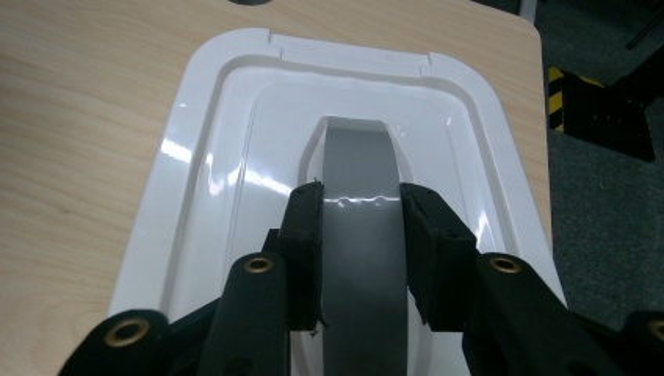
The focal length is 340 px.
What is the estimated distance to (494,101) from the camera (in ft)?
0.75

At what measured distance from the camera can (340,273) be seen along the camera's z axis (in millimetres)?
84

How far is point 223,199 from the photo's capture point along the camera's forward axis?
0.573 feet

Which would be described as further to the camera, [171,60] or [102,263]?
[171,60]

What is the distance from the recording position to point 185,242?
16.3 cm

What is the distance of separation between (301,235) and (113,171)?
0.16 meters

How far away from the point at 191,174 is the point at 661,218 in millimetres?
1439

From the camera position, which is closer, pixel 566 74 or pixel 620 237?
pixel 620 237

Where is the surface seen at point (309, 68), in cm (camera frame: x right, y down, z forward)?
(-1.4, -7.7, 22.1)

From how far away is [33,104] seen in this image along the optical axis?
0.20 m

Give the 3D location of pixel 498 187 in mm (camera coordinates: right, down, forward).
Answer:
(97, 0, 197)

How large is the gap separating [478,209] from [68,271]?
0.685 ft

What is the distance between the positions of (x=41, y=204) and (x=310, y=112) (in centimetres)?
14.7

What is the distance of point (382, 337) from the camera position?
0.08 m

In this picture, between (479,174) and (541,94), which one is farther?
(541,94)

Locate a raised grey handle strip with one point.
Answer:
[356,180]

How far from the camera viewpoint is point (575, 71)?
1.37 meters

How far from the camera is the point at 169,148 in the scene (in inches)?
6.97
